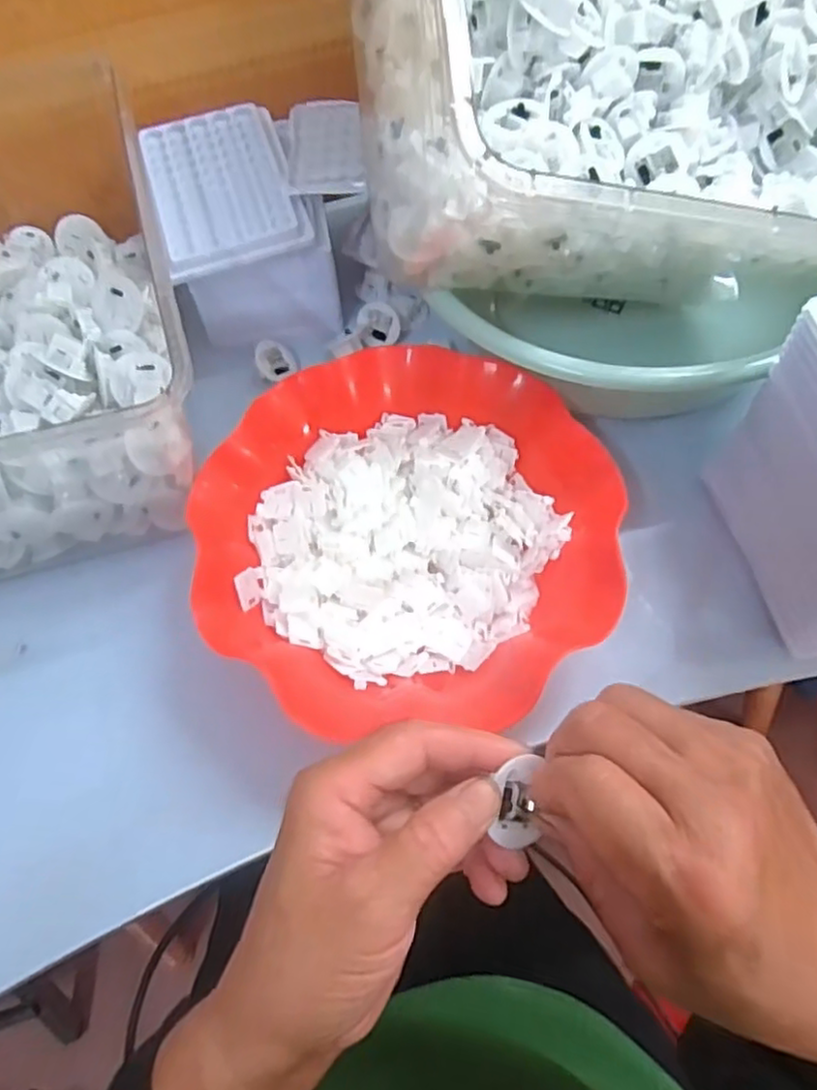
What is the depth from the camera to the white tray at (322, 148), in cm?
44.7
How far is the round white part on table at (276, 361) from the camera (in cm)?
48.2
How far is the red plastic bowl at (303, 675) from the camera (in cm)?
38.6
